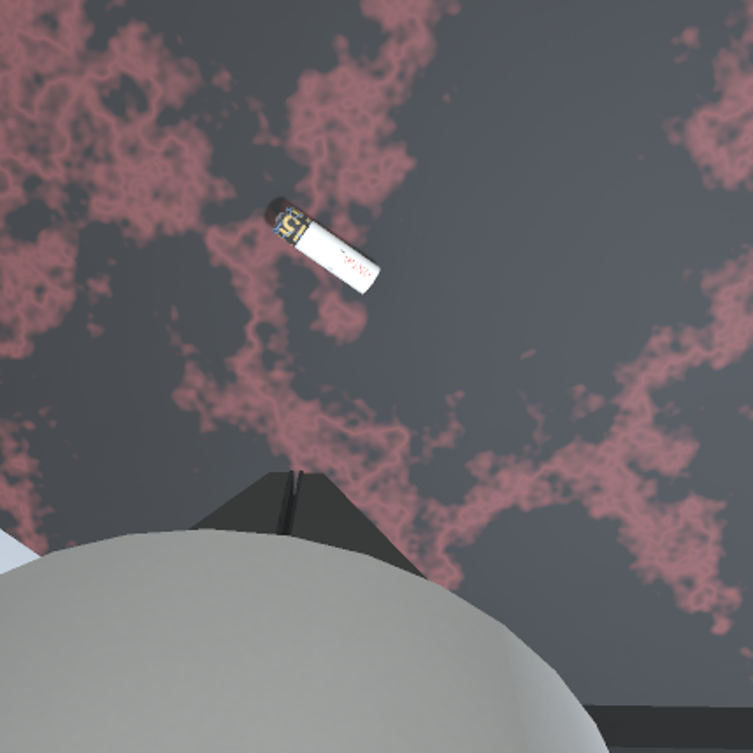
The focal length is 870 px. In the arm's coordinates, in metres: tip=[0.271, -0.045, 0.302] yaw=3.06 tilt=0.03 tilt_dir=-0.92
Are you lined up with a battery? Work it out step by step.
Battery: pixel (325, 250)
Going straight down, the gripper lands at: (357, 219)
Gap right in the image ≈ -0.013 m
Gap up in the image ≈ -0.011 m
Image right, in the arm's axes = (cos(yaw), sin(yaw)) = (cos(3.06), sin(3.06)) = (-0.997, 0.082)
Image up, in the arm's axes = (-sin(yaw), cos(yaw)) = (-0.082, -0.997)
Move = gap right × image right + gap up × image up = -0.013 × (-0.997, 0.082) + (-0.011) × (-0.082, -0.997) = (0.014, 0.010) m
Goal = tip + move = (0.271, -0.045) + (0.014, 0.010) = (0.285, -0.035) m
Length of the move = √(0.014² + 0.010²) = 0.017 m
Lined up (within 0.02 m)? 0.017 < 0.02, so yes
